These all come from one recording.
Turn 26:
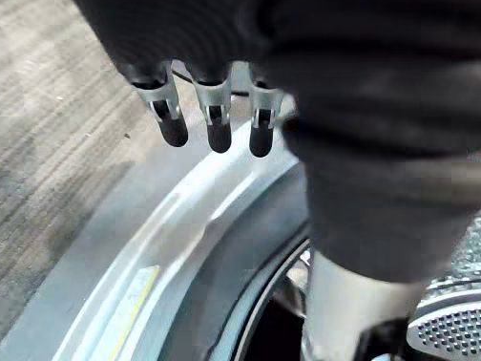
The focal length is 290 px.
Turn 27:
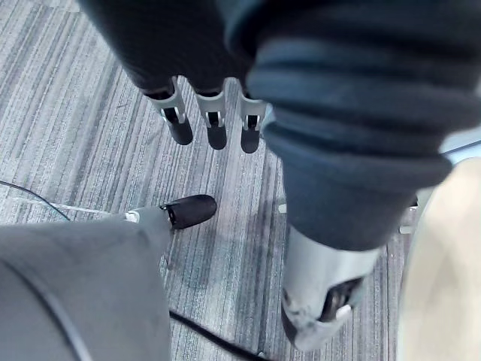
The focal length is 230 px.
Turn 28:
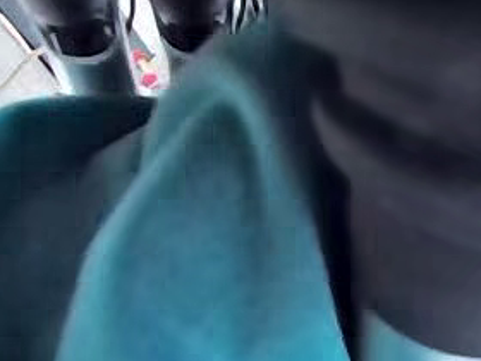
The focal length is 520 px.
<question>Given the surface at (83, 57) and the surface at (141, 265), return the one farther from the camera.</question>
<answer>The surface at (83, 57) is the farther one.</answer>
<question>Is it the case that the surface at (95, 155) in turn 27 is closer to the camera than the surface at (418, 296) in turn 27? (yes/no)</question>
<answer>no</answer>
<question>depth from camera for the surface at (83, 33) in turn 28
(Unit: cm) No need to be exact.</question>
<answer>About 10 cm from the camera.</answer>
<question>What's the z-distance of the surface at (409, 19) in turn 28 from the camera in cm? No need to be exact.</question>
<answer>4 cm or so.</answer>
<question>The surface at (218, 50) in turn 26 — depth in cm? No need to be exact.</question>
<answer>Around 6 cm.</answer>
